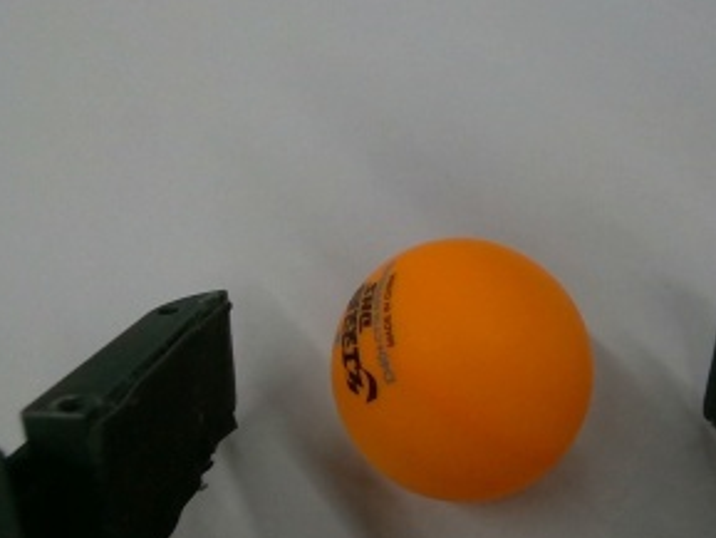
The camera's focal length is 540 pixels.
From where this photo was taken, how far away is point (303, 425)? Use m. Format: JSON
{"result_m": 0.102}
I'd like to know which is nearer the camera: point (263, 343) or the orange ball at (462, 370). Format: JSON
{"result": "orange ball at (462, 370)"}
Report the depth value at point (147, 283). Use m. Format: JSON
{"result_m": 0.120}
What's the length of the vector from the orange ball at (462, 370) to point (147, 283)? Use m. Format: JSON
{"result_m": 0.079}
